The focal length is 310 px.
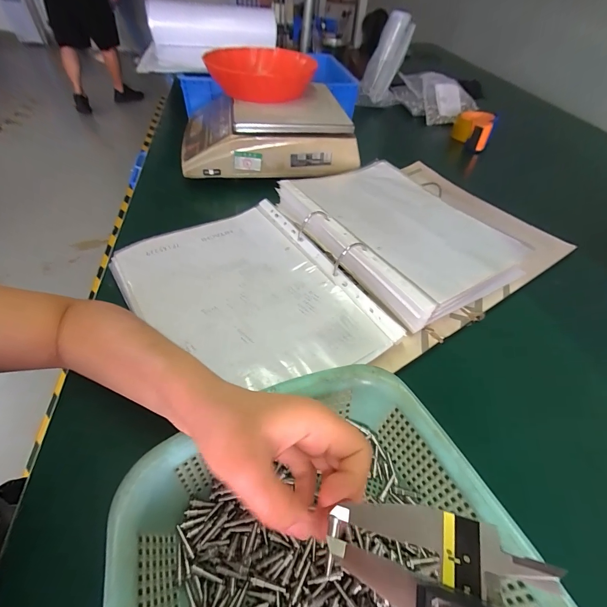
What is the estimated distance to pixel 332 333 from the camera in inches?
13.70

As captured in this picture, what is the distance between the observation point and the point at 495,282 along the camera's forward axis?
415mm

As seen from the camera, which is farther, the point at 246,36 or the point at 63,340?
the point at 246,36

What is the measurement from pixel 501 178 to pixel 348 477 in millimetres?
1202

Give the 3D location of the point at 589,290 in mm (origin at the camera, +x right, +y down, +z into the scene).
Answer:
(436, -20, 479)

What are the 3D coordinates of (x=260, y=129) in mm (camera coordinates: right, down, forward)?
(-69, -279, 503)

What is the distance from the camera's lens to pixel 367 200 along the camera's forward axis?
1.669 feet

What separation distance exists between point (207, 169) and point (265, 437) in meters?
0.485

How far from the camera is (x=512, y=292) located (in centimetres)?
44.2

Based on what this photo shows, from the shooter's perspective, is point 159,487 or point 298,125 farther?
point 298,125

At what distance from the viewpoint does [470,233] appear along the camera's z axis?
1.496ft

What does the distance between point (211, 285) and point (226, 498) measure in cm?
23.0

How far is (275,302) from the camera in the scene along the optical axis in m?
0.378

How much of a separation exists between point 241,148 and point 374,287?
12.58 inches

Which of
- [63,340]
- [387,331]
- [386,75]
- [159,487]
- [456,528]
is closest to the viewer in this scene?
[456,528]

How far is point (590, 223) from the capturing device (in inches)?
39.28

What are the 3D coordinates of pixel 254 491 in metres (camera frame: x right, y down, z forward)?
(-0.024, 0.094, 0.157)

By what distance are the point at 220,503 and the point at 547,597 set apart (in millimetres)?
211

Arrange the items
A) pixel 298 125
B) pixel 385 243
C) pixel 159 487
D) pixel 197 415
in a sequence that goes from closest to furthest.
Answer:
pixel 197 415, pixel 159 487, pixel 385 243, pixel 298 125

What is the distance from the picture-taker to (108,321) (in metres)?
0.269

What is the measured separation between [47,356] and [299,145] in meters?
0.464

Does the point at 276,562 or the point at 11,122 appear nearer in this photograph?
the point at 276,562

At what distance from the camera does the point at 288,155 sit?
54.1 cm
